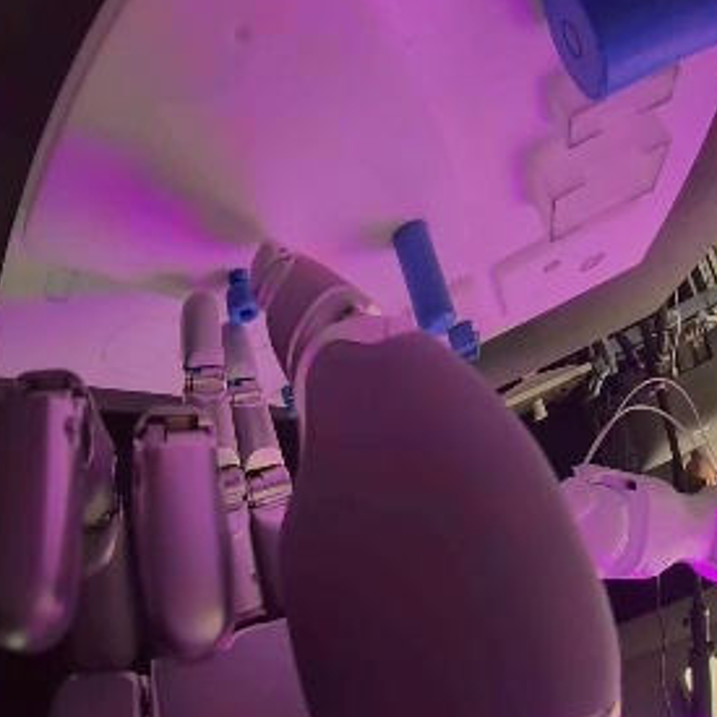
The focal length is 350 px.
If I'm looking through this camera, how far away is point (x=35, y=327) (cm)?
Looks like 12.2 centimeters.
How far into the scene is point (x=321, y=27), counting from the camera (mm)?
I'd estimate 77 millimeters.
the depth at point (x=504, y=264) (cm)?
Somewhere near 22.2 centimeters.
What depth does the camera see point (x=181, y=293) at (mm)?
Roughly 144 millimeters from the viewpoint.
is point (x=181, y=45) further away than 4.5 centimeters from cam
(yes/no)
yes
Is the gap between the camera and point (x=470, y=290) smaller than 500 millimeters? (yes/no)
yes
